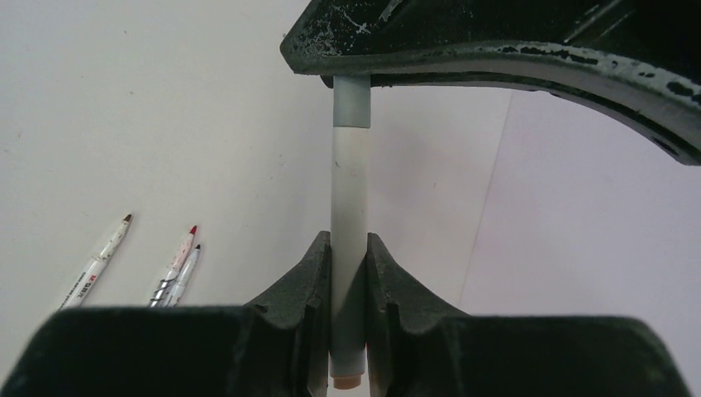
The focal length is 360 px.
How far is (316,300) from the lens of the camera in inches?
3.20

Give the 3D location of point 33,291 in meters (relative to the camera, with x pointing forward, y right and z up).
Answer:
(0.214, -0.194, -0.056)

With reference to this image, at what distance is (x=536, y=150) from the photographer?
601mm

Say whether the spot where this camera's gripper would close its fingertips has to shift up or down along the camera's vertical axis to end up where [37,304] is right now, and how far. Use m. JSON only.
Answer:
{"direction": "down", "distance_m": 0.048}

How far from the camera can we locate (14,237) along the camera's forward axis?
20.5cm

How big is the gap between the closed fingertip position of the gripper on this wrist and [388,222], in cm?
30.3

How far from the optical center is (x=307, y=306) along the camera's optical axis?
0.08 metres

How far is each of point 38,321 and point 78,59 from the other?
163 mm

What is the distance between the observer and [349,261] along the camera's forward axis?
4.59 inches

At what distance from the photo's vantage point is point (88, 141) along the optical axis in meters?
0.22

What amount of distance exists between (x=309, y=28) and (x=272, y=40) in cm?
21.2

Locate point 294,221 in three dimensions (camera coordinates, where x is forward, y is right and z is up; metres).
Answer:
(0.346, -0.057, -0.022)

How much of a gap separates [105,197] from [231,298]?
130 mm

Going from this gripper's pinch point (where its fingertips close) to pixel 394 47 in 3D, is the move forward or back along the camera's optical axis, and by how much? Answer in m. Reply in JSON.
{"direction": "back", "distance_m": 0.051}

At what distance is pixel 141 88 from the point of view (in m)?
0.24

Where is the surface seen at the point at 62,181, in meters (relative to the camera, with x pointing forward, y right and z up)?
(0.216, -0.178, 0.010)

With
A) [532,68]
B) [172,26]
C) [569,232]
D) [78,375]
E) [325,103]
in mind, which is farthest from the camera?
[569,232]

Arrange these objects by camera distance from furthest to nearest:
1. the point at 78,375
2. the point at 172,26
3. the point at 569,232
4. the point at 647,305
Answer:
the point at 569,232 → the point at 647,305 → the point at 172,26 → the point at 78,375

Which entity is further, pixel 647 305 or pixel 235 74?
pixel 647 305

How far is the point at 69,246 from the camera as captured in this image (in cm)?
22.3

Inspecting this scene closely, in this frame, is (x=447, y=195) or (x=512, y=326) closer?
(x=512, y=326)

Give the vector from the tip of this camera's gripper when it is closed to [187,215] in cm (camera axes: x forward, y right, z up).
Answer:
(12.3, -12.6, 0.4)

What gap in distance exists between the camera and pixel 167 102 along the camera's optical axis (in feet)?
0.82

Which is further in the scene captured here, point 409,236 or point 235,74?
point 409,236

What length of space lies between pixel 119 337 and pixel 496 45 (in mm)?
84

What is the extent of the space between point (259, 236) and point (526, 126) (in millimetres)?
514

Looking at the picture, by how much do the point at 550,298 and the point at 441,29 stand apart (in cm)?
56.4
